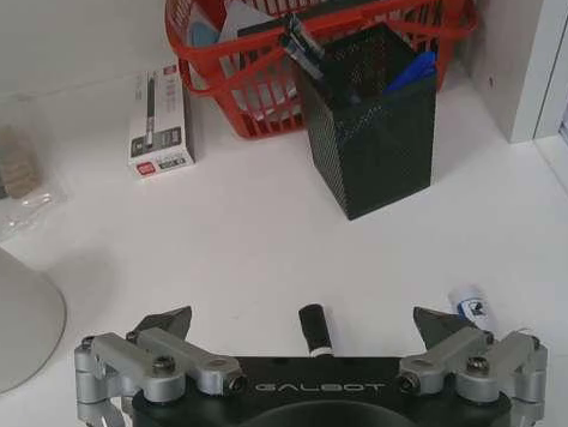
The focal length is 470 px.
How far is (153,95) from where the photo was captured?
1.589ft

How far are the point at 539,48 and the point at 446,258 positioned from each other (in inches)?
6.05

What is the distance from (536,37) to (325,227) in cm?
19.3

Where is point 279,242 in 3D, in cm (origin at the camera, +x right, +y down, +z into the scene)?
(-0.3, 2.3, 36.7)

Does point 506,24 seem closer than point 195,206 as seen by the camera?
Yes

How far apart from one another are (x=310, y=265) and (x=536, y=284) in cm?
15.0

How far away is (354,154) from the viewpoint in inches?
12.41

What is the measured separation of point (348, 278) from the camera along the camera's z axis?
0.336 meters

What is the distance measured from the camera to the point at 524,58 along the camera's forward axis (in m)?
0.324

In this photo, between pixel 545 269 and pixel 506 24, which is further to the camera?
pixel 506 24

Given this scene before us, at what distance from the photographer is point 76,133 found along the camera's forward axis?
1.675 feet

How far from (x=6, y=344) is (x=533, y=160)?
0.405m

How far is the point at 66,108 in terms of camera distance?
21.39 inches

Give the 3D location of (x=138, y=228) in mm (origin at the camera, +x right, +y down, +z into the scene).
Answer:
(-126, 13, 407)

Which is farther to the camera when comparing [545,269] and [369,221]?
[369,221]

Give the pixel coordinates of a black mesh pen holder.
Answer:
(370,133)

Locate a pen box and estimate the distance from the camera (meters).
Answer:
[157,121], 0.455 meters

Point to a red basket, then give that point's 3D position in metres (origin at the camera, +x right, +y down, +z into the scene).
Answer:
[322,1], at (0.040, -0.215, 0.474)

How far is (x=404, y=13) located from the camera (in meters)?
0.351

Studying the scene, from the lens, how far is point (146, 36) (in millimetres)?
526
